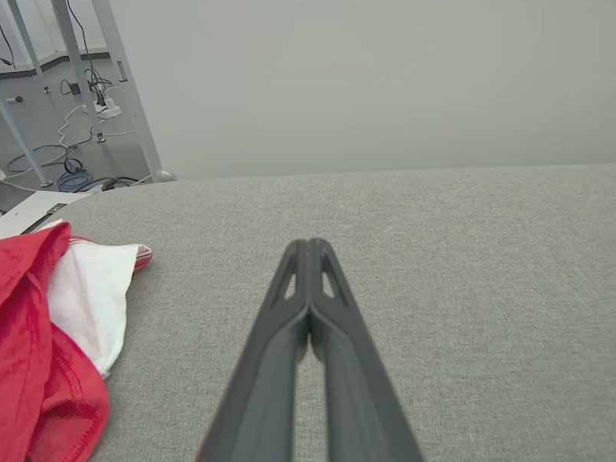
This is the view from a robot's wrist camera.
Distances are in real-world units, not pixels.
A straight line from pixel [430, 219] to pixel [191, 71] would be 47.7 centimetres long.
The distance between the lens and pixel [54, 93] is 207.6 centimetres.
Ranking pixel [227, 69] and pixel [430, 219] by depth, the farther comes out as pixel [227, 69].
